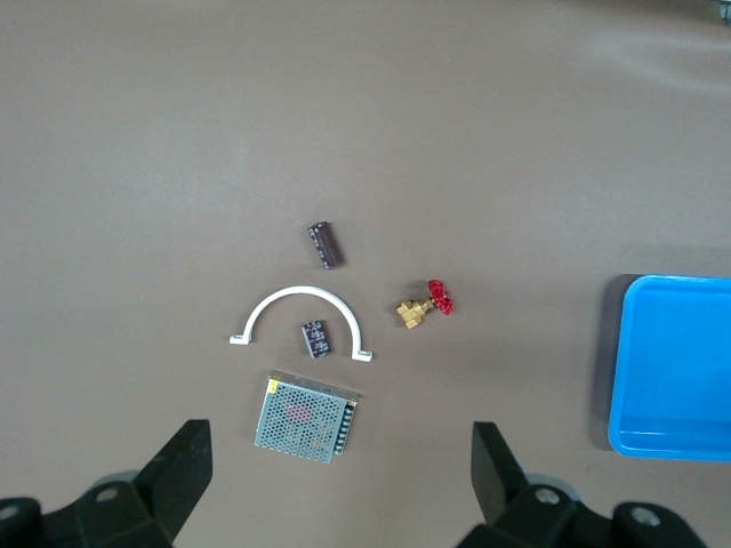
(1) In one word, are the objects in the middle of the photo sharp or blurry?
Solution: Sharp
(2) Work out how far the brown capacitor at (326, 244) is from the camera's viewpoint. A rough figure will do.
Solution: Roughly 61 centimetres from the viewpoint.
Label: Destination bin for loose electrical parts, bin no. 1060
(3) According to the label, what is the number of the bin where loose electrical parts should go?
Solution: Bin no. 1060
(4) Let me know the depth of the metal power supply at (305, 417). A rough figure will do.
Solution: I'd say 62 centimetres.
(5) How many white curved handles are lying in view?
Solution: Just one
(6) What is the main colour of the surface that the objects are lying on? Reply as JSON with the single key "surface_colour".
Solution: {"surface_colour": "grey"}
(7) Guess how far the smaller dark capacitor at (316, 338) is from the lens. A rough figure will do.
Solution: The smaller dark capacitor at (316, 338) sits about 62 centimetres away.
